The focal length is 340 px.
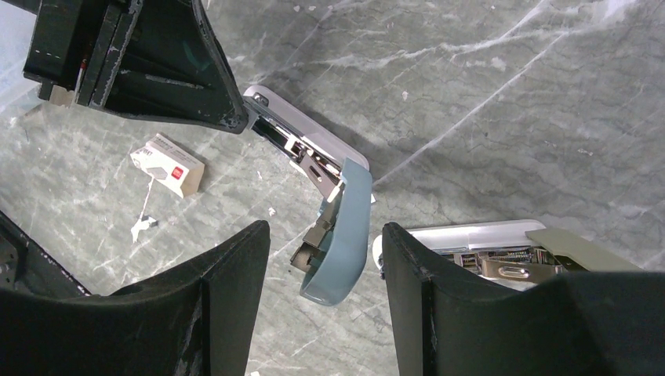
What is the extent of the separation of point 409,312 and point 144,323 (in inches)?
2.52

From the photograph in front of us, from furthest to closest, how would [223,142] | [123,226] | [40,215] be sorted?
[40,215] → [123,226] → [223,142]

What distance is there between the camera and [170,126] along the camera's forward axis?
28.5 cm

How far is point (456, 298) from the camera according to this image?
0.205 ft

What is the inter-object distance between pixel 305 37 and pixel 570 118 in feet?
0.547

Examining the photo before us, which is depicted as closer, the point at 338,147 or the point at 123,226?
the point at 338,147

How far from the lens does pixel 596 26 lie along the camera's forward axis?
0.561 ft

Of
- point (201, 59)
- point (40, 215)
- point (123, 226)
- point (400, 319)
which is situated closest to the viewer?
point (400, 319)

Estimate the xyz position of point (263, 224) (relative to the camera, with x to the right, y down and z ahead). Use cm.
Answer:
(-3.1, 1.6, 14.0)

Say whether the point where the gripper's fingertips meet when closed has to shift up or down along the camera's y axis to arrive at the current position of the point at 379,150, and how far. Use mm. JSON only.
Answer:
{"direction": "up", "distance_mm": 42}

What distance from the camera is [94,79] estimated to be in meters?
0.144

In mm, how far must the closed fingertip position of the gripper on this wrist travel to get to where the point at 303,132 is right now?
89

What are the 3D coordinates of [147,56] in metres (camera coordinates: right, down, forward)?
(-0.089, -0.061, 0.157)

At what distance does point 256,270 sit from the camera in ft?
0.410

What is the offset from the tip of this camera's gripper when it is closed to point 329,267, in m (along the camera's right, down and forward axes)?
(0.002, 0.013, -0.016)

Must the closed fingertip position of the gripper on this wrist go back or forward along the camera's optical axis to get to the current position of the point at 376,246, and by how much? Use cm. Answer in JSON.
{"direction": "forward", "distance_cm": 8.6}

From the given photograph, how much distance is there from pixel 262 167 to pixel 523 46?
7.36 inches

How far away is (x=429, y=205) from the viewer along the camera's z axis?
22.0 centimetres

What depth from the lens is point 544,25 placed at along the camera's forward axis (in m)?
0.179

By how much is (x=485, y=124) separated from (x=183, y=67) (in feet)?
0.547

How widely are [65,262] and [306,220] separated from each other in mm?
318

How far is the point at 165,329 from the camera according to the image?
60 millimetres

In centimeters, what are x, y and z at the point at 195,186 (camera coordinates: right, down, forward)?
(-11.9, 0.0, 28.2)

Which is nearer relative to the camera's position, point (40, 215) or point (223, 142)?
point (223, 142)

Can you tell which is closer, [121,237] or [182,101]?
[182,101]

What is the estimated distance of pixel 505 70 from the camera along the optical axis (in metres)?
0.189
